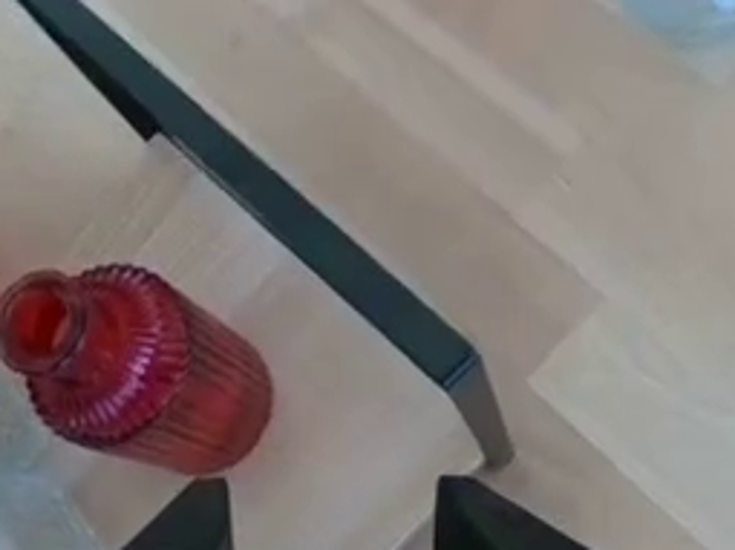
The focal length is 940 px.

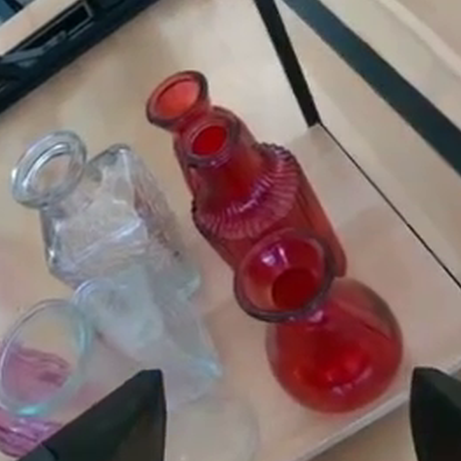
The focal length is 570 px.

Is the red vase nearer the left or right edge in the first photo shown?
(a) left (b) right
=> (a)
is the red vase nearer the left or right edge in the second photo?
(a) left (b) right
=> (b)
